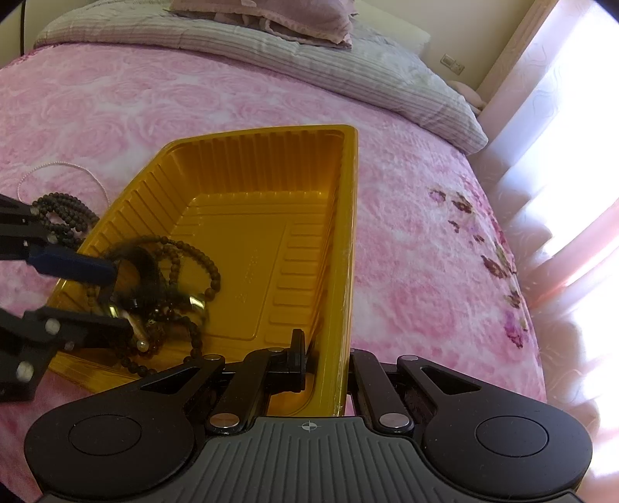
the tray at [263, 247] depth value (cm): 23.7
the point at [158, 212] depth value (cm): 25.2
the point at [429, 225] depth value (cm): 41.0
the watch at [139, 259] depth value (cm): 20.5
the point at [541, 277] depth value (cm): 79.4
